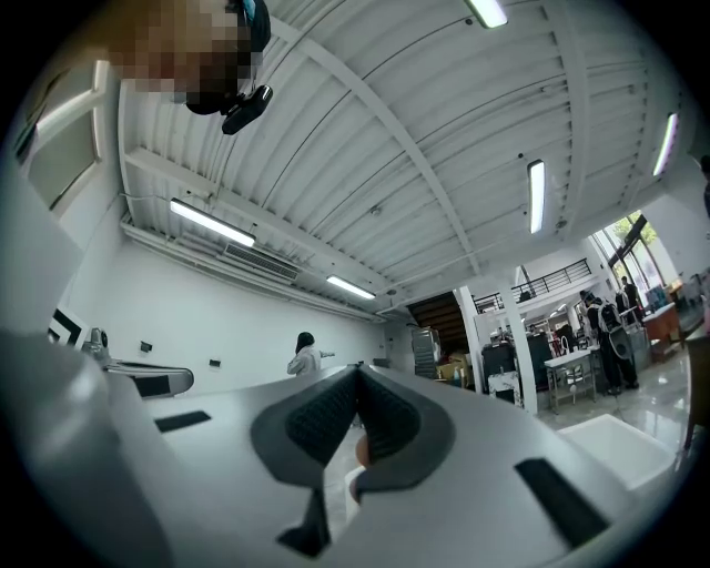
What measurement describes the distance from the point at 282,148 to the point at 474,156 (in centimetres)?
194.8

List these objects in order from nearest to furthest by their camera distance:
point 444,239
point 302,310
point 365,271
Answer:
point 444,239 → point 365,271 → point 302,310

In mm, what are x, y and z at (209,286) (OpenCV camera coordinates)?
(-2658, 43, 2392)

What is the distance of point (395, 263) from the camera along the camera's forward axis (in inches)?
121.92

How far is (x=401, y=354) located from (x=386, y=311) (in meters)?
1.96

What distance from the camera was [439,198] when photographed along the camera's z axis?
1.63 m

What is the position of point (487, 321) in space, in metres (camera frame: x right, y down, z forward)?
(3.522, 1.007, 3.862)

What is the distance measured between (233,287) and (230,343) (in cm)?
102.1

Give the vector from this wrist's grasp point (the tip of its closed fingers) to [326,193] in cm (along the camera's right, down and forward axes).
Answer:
(-36.3, -110.5, 167.3)

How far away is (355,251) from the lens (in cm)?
274.0

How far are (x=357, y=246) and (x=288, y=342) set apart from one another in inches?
93.25

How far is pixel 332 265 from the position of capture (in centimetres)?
309.1

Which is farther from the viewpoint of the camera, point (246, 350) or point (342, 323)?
point (342, 323)

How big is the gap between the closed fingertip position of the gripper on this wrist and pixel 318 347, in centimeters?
395.9

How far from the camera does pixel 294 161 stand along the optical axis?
1.39 meters

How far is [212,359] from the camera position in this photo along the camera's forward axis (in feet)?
6.85

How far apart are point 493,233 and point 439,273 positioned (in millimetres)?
1420

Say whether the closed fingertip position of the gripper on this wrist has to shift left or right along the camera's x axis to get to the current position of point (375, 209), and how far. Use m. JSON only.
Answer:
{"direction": "right", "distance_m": 0.216}

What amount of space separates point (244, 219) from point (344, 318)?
3397 mm

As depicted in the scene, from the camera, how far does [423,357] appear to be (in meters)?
3.62

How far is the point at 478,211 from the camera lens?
75.89 inches

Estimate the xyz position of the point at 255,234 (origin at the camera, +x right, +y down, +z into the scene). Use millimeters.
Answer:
(-1577, -763, 2273)

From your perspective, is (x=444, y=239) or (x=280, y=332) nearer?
(x=444, y=239)

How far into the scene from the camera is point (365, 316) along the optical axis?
4.67m

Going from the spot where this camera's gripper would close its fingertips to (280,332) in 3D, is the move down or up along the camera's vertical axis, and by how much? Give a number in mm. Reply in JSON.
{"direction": "down", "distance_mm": 921}

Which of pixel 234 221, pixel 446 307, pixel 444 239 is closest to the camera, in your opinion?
pixel 234 221

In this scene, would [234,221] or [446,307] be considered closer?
[234,221]
